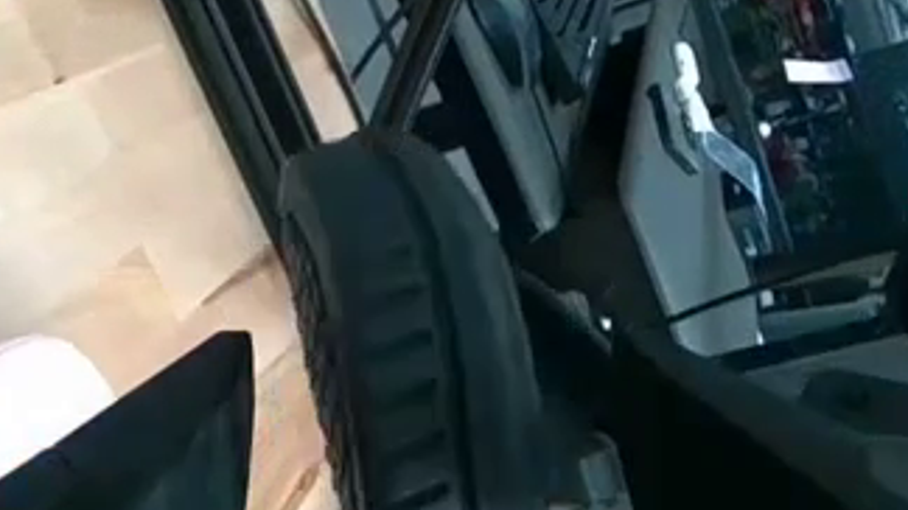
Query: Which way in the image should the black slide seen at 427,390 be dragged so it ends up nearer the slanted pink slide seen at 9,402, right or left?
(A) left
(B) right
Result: A
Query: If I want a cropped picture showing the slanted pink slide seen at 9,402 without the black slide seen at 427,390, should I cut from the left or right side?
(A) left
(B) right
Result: B
